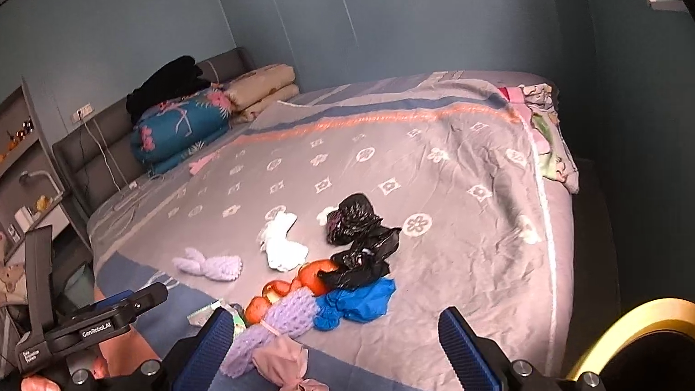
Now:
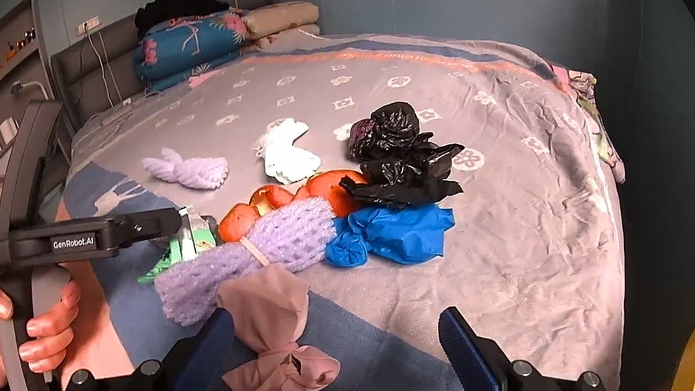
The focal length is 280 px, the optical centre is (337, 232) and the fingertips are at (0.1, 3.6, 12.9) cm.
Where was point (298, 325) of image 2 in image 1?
[301, 368]
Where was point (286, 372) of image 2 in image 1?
out of view
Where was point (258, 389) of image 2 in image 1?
out of view
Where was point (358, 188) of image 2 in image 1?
[329, 276]
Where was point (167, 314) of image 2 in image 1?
[223, 372]
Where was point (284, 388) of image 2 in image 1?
out of view
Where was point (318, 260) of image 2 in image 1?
[310, 327]
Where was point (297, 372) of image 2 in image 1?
out of view
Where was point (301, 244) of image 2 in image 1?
[297, 320]
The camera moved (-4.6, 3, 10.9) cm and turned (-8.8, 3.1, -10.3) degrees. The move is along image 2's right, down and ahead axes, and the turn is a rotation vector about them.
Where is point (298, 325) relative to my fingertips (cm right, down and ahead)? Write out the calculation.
In image 1: (301, 368)
Lens distortion: too large to triangulate
Estimated depth ≈ 13.9 cm
Right of the camera ≈ -2.1 cm
Down from the camera ≈ 4.8 cm
From the fingertips = (right, down, depth) - fingertips = (-2.1, 4.8, 13.9) - (0.1, 3.6, 12.9) = (-2.2, 1.2, 1.0) cm
If I closed now, would that point be between the fingertips? maybe
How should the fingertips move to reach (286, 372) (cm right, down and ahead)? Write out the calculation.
In image 1: out of view, so can't triangulate
Estimated depth ≈ 12.3 cm
Right of the camera ≈ -2.5 cm
Down from the camera ≈ 6.8 cm
From the fingertips = (right, down, depth) - fingertips = (-2.5, 6.8, 12.3) - (0.1, 3.6, 12.9) = (-2.6, 3.2, -0.6) cm
If I closed now, would that point be between the fingertips? no
